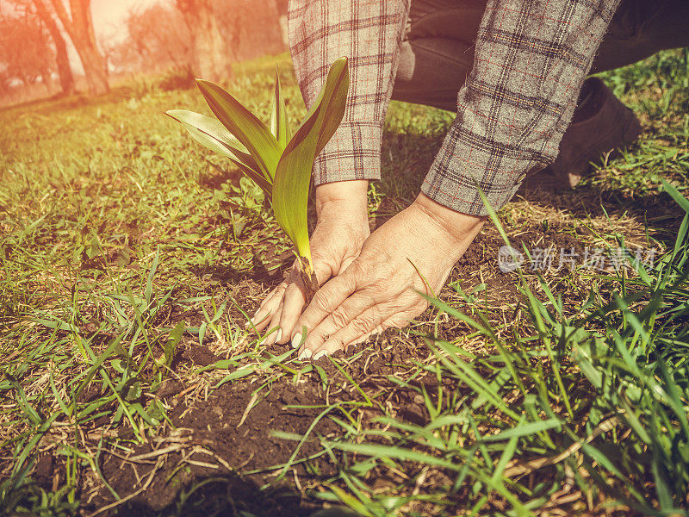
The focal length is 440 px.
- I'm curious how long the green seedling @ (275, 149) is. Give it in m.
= 0.185
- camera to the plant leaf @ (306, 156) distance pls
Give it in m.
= 0.345
